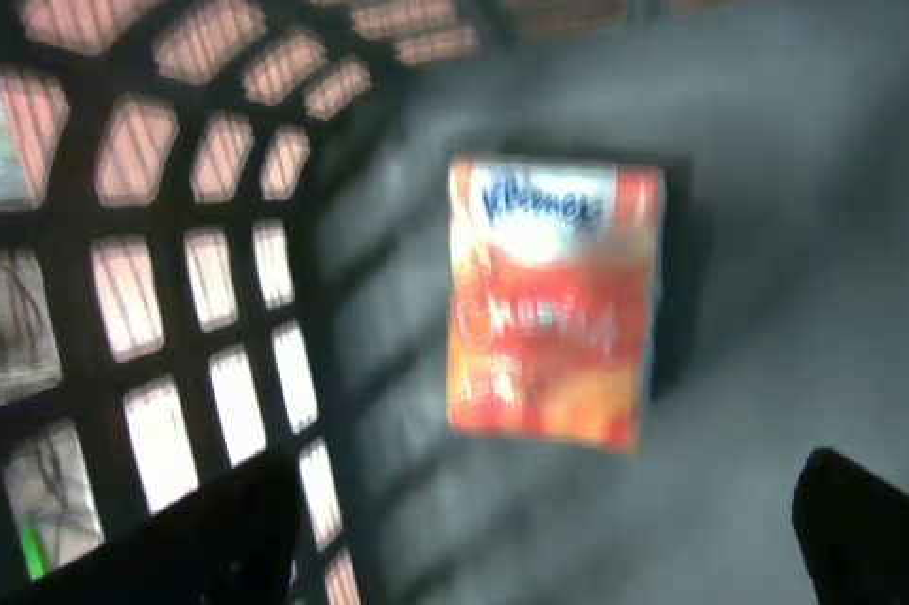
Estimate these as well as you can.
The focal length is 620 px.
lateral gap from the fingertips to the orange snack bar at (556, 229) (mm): right: 5
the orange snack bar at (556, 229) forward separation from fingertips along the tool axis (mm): 68
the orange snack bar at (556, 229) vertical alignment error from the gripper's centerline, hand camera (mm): up: 14
